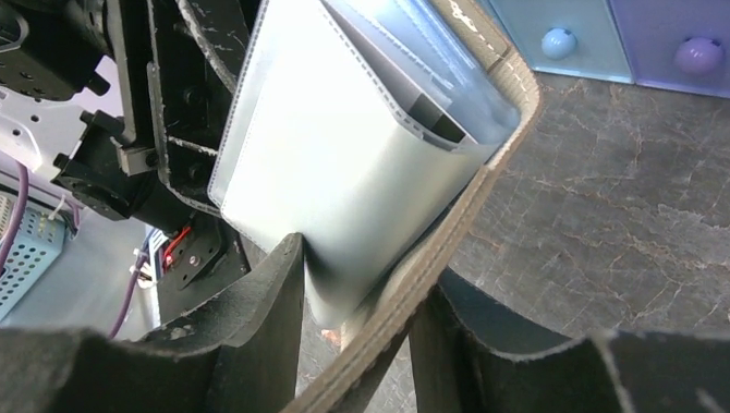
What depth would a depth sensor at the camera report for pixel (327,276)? Roughly 13.6 cm.
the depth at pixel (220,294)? Roughly 9.7 cm.
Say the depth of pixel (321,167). Roughly 12.0 cm.
